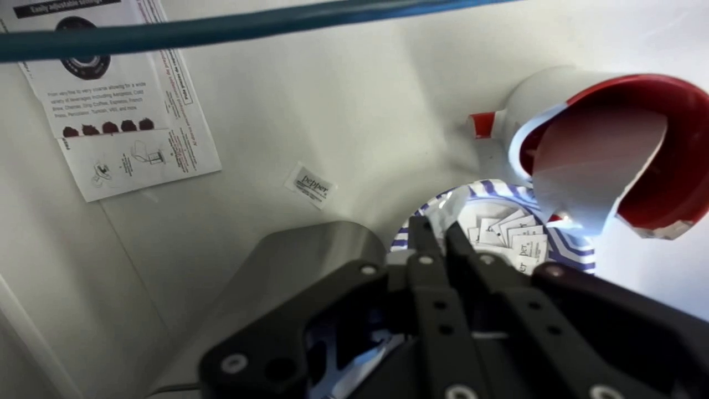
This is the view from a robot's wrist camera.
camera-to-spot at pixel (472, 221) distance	31.7 cm.
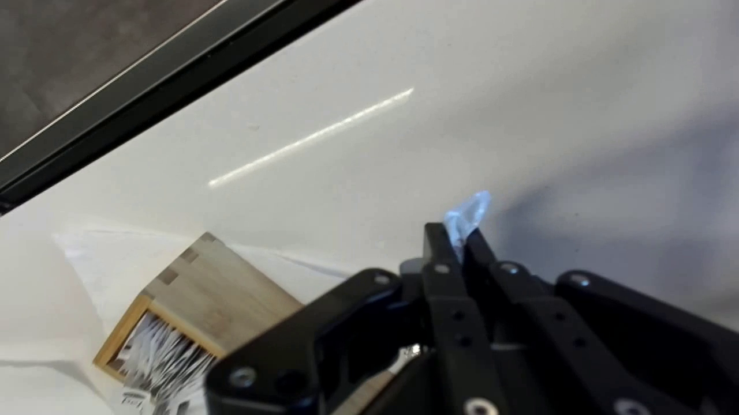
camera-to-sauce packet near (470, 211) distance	18.2 cm.
